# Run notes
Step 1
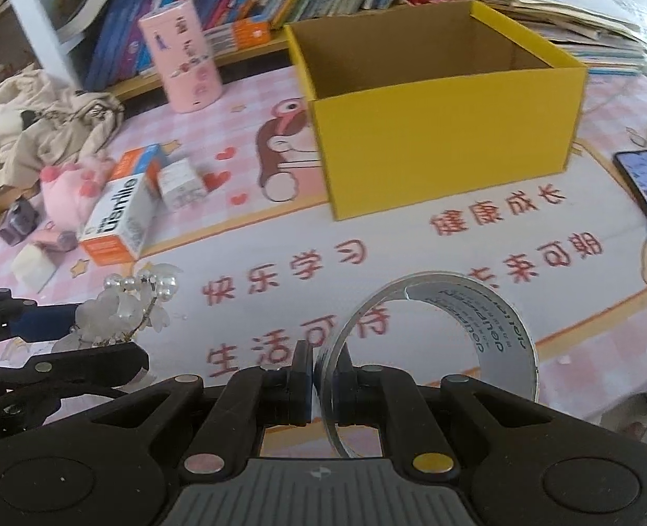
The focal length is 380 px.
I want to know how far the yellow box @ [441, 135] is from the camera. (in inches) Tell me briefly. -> It's 11.1 inches away.
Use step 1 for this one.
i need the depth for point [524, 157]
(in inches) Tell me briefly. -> Close to 12.3 inches.
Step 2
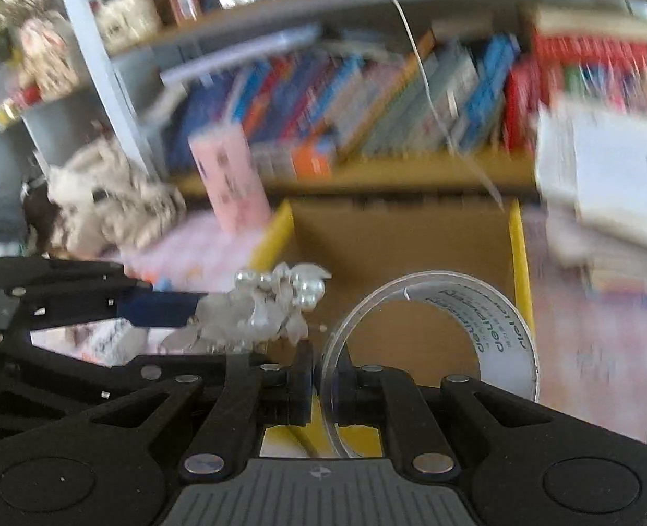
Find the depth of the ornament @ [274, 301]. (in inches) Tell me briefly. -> 5.4 inches, roughly.
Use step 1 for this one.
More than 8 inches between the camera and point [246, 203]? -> Yes
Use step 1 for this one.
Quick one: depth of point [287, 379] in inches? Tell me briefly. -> Looks like 3.9 inches.
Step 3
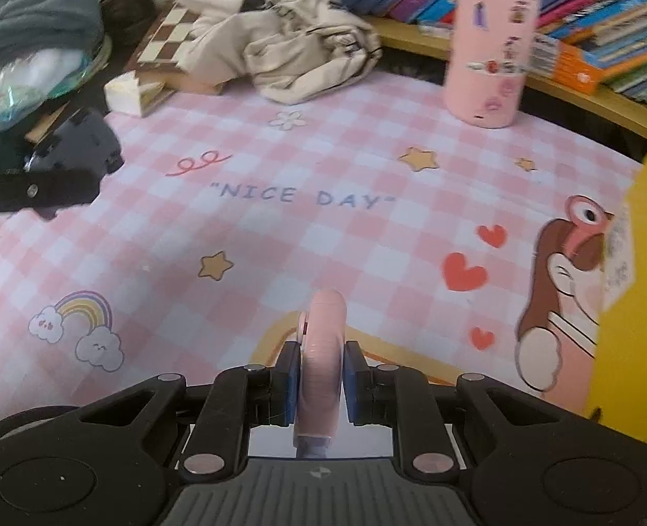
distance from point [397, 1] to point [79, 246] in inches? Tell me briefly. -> Around 19.5 inches, point to point.
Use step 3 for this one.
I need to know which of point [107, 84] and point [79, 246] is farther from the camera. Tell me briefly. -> Point [107, 84] sits farther back.
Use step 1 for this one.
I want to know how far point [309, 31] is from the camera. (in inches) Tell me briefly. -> Somewhere near 15.4 inches.
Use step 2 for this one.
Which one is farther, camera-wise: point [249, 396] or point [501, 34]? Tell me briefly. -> That's point [501, 34].
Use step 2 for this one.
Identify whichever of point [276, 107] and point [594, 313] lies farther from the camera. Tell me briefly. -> Point [276, 107] sits farther back.
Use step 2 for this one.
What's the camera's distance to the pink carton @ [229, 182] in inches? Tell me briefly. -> Its depth is about 21.5 inches.
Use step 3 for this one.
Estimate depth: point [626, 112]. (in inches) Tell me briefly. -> It's about 13.7 inches away.
